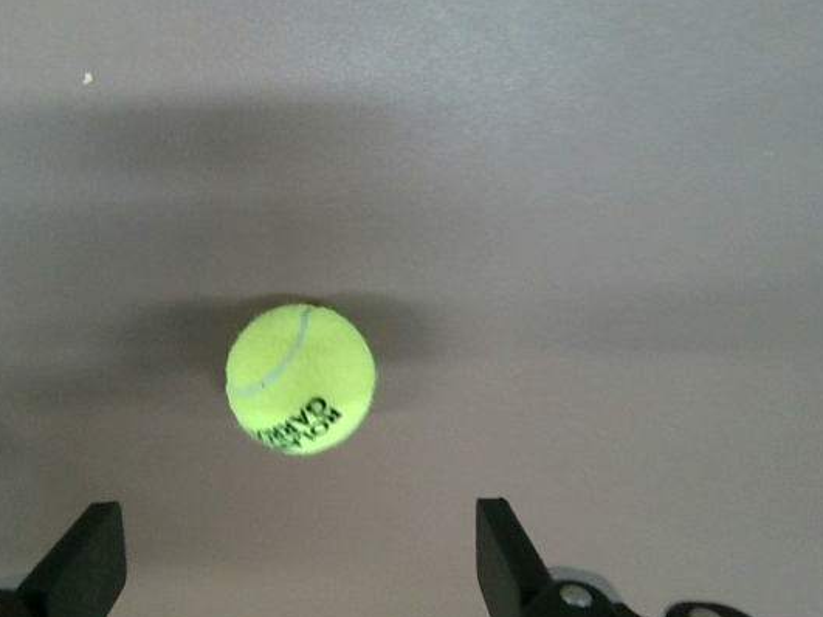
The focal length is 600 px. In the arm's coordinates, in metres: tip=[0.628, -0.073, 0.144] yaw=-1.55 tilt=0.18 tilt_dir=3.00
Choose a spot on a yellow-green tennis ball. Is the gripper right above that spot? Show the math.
Yellow-green tennis ball: at (299, 365)
Where the gripper would land: (317, 374)
Offset right in the picture ~ -0.008 m
Offset up in the picture ~ 0.003 m
Picture right, in the arm's axes = (cos(yaw), sin(yaw)) = (cos(-1.55), sin(-1.55)) = (0.021, -1.000)
Picture up, in the arm's axes = (-sin(yaw), cos(yaw)) = (1.000, 0.021)
Move = offset right * picture right + offset up * picture up = -0.008 * (0.021, -1.000) + 0.003 * (1.000, 0.021) = (0.003, 0.008) m
Goal = tip + move = (0.628, -0.073) + (0.003, 0.008) = (0.631, -0.065) m
Length of the move = sqrt(0.003**2 + 0.008**2) = 0.009 m
Lined up (within 0.02 m)? 0.009 < 0.02, so yes
